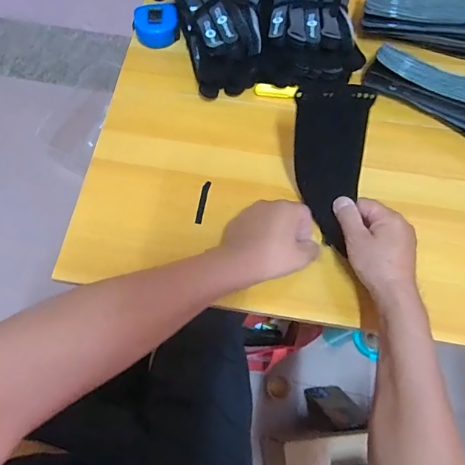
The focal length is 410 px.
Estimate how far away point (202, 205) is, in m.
0.52
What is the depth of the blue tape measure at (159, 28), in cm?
64.3
